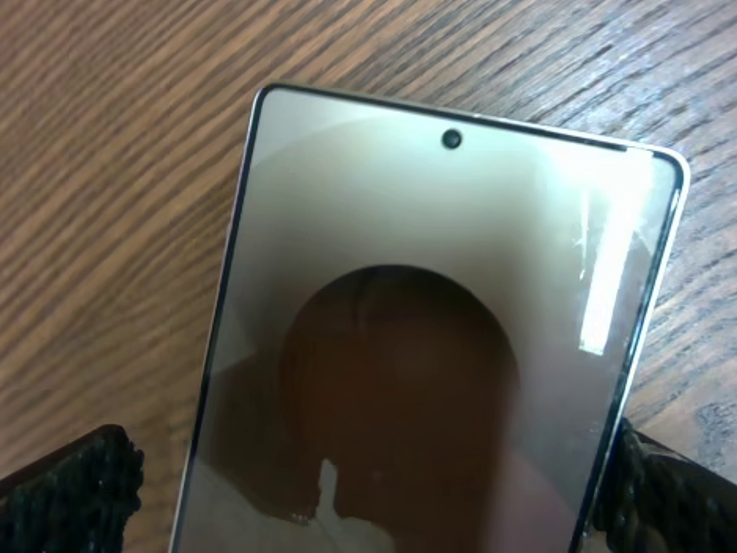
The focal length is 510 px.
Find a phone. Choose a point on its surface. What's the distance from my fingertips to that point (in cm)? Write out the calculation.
Where the fingertips would meet: at (367, 452), depth ≈ 9.5 cm
Phone: at (450, 236), depth ≈ 9.1 cm
Ahead = object depth - fingertip depth = 9.1 - 9.5 = -0.4 cm
Right of the fingertips ≈ 1.5 cm
Down from the fingertips ≈ -4.0 cm
Distance = sqrt(ahead^2 + right^2 + down^2) = sqrt((-0.4)^2 + 1.5^2 + (-4.0)^2) = 4.3 cm
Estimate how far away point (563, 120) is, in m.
0.096
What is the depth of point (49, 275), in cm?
12.2
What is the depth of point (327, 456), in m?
0.098
